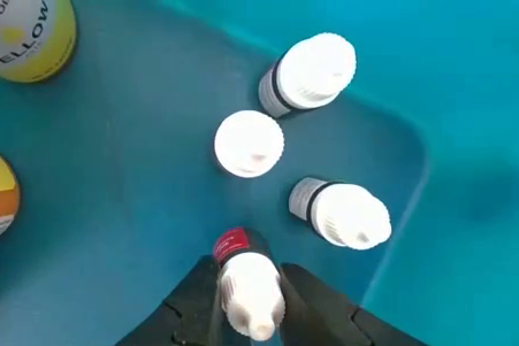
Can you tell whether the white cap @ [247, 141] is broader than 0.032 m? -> No
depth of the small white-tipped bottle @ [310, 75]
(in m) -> Approximately 0.091 m
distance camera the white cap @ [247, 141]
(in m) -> Approximately 0.092 m
